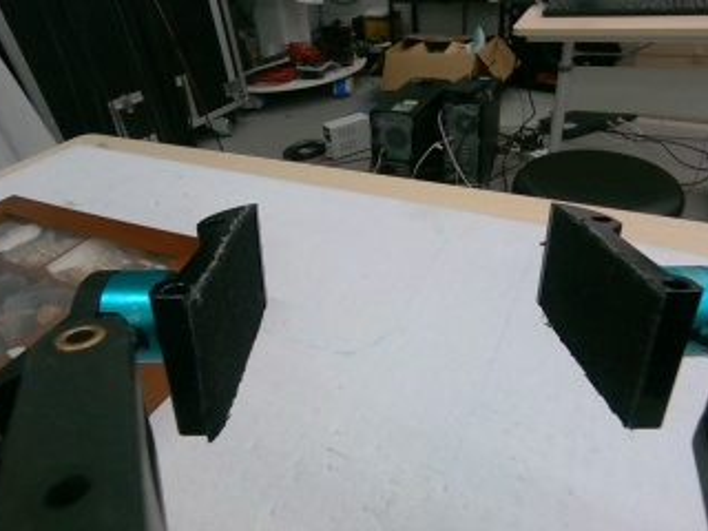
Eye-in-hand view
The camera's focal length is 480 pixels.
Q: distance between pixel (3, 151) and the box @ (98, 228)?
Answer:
1648 millimeters
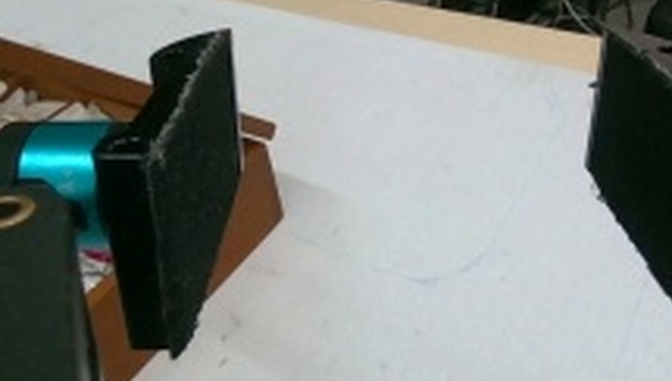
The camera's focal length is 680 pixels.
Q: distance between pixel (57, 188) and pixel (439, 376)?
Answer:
232 millimeters
